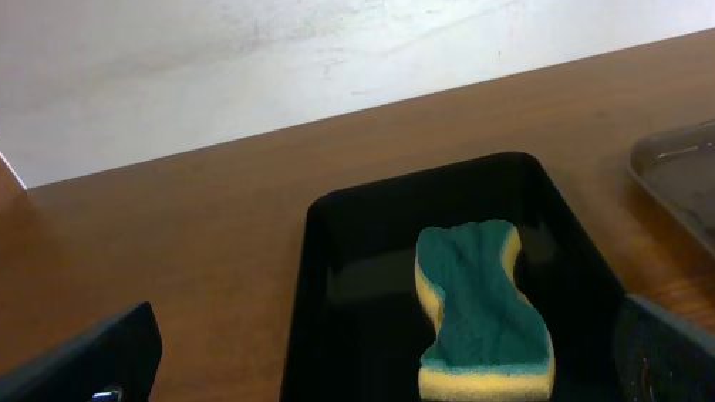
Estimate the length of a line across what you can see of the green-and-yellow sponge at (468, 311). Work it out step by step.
Real size ≈ 6.7 cm
Edge pixels: (426, 313), (534, 310)
Size in the image = √((534 - 426)² + (313 - 310)²) = 108 px
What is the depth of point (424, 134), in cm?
53.3
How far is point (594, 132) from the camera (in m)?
0.454
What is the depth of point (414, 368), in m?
0.276
